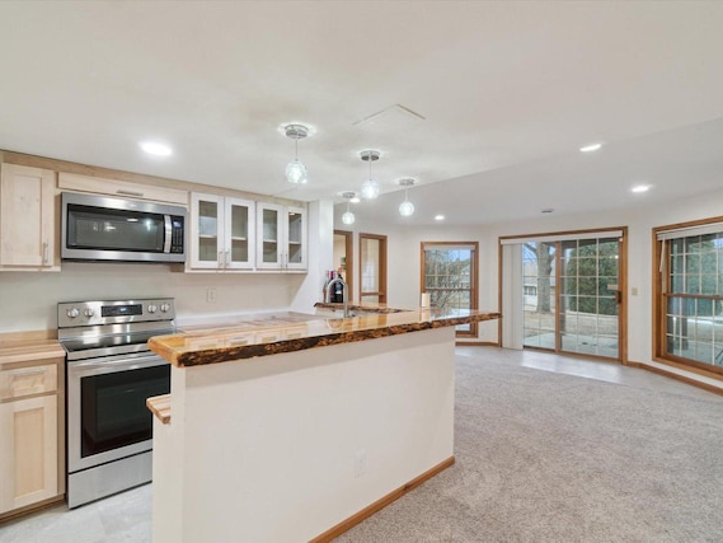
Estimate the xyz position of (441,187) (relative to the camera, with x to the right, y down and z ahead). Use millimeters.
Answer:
(891, -935, 4149)

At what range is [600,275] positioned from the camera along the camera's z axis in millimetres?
6003

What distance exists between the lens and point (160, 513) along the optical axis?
1.50 meters

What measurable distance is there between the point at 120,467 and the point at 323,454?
1.57 meters

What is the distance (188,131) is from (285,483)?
1.87 m

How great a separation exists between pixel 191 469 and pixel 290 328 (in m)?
0.67

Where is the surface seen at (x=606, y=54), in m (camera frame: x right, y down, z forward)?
(0.88, -0.78, 1.34)

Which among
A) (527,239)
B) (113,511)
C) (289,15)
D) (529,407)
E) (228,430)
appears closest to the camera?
(289,15)

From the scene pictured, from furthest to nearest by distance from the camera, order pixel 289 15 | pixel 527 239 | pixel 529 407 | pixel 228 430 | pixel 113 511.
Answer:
1. pixel 527 239
2. pixel 529 407
3. pixel 113 511
4. pixel 228 430
5. pixel 289 15

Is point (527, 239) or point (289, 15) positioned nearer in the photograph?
point (289, 15)

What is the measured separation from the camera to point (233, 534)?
148 centimetres

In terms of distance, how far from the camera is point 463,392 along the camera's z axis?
4.28 m

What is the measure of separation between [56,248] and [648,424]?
198 inches

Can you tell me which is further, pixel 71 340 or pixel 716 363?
pixel 716 363

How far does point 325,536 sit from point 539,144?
2435 mm

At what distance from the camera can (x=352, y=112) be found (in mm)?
1808

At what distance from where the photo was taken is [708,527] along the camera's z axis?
200cm

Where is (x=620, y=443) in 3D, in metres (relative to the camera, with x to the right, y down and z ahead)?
(2.09, 1.38, 3.01)

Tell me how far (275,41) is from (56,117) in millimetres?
1396

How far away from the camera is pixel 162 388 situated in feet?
8.58

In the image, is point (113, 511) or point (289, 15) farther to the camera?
point (113, 511)

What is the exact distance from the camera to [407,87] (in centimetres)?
158

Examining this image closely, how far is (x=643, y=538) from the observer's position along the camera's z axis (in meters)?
1.89
